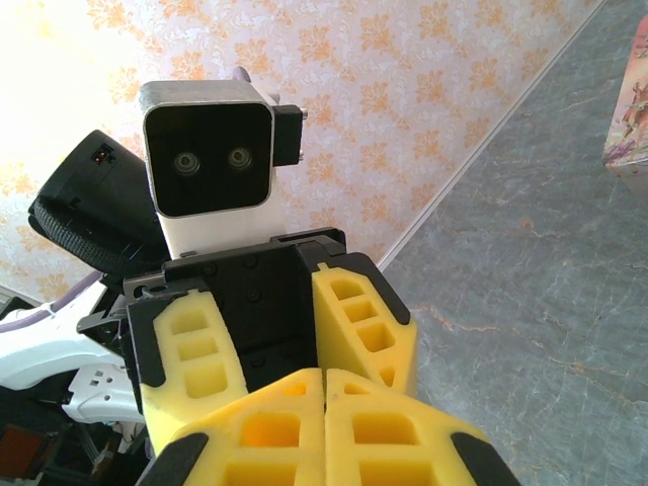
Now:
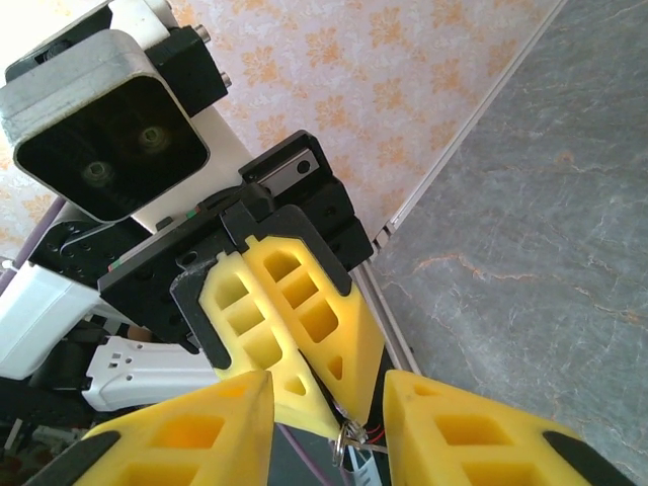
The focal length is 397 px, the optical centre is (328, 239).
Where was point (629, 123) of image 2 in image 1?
[578, 197]
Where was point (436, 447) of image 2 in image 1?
on the gripper
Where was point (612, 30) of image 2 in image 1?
[565, 119]
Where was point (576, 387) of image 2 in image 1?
[530, 434]
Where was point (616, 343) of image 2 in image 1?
[565, 393]
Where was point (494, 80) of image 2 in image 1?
[470, 151]
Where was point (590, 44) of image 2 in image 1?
[549, 128]
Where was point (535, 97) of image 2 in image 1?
[503, 169]
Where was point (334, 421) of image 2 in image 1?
moved
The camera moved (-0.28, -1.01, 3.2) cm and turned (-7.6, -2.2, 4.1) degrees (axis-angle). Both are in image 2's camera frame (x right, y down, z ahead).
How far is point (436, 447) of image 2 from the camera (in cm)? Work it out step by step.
In image 1: it moves with the camera, so can't triangulate
Estimated depth ≈ 6.0 cm
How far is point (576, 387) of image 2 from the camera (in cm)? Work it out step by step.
In image 1: (530, 434)
Lens distortion: small
With the camera's turn undone = (530, 434) rotated by (7.6, 2.2, -4.1) degrees = (550, 361)
Disparity in x = 550 - 576 = -26 px
Pixels from centre = 550 - 328 = 222 px
Depth = (focal length × move right - pixels from centre × move ahead) / disparity = (397 × (-0.28) - 222 × 3.2) / (-26) = (-111.16 - 710.4) / (-26) = -821.56 / (-26) = 31.6 cm
